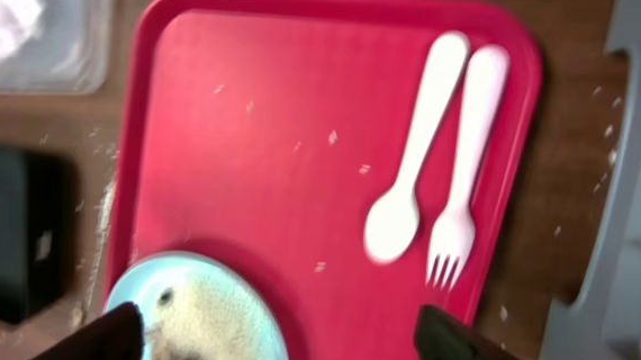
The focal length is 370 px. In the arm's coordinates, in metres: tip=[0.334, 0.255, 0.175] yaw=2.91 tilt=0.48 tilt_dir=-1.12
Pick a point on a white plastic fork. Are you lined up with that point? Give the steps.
White plastic fork: at (453, 228)
Spot straight below the gripper: (358, 219)
Offset right in the image ≈ 0.064 m
Offset up in the image ≈ -0.002 m
Image right, in the arm's axes = (cos(yaw), sin(yaw)) = (cos(2.91), sin(2.91)) = (-0.973, 0.230)
Image up, in the arm's axes = (-sin(yaw), cos(yaw)) = (-0.230, -0.973)
Move = offset right * image right + offset up * image up = 0.064 * (-0.973, 0.230) + (-0.002) * (-0.230, -0.973) = (-0.062, 0.017) m
Target = tip + move = (0.334, 0.255) + (-0.062, 0.017) = (0.272, 0.272) m
Length of the move = sqrt((-0.062)^2 + 0.017^2) = 0.064 m
Lined up (within 0.02 m)? 0.064 >= 0.02, so no
